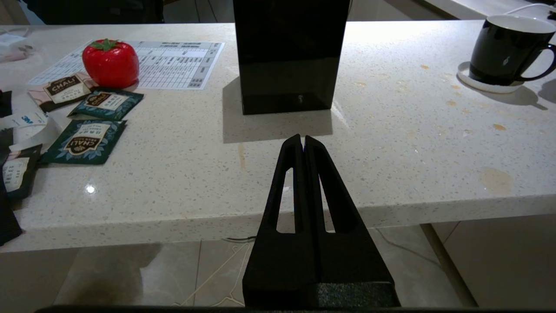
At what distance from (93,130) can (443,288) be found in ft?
4.010

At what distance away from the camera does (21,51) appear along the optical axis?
563 mm

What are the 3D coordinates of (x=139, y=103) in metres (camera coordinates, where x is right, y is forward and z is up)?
(-0.214, 0.431, 0.090)

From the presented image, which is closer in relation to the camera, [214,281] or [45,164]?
[45,164]

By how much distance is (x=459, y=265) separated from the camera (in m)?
1.039

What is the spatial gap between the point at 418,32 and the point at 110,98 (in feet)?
2.273

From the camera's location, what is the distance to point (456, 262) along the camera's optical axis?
1.047 m

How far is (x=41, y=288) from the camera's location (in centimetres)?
100.2

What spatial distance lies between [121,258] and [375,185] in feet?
3.928

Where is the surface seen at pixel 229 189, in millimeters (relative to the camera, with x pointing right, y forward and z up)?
(-54, 308, -29)

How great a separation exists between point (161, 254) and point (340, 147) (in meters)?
1.072

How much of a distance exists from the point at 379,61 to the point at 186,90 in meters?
0.374

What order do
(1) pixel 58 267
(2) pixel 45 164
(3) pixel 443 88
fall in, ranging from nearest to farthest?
(2) pixel 45 164 → (3) pixel 443 88 → (1) pixel 58 267

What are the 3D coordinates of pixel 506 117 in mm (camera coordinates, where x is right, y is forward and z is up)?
(342, 422, 68)

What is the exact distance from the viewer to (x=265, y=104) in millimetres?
402

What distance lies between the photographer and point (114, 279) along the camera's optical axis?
3.603 feet

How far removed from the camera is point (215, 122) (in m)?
0.399

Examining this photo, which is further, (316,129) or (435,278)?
(435,278)

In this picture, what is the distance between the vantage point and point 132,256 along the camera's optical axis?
46.00 inches

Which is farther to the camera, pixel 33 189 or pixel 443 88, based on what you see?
pixel 443 88

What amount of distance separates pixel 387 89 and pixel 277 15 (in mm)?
247

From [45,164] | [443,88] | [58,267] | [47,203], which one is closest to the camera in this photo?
[47,203]

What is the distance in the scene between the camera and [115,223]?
274mm
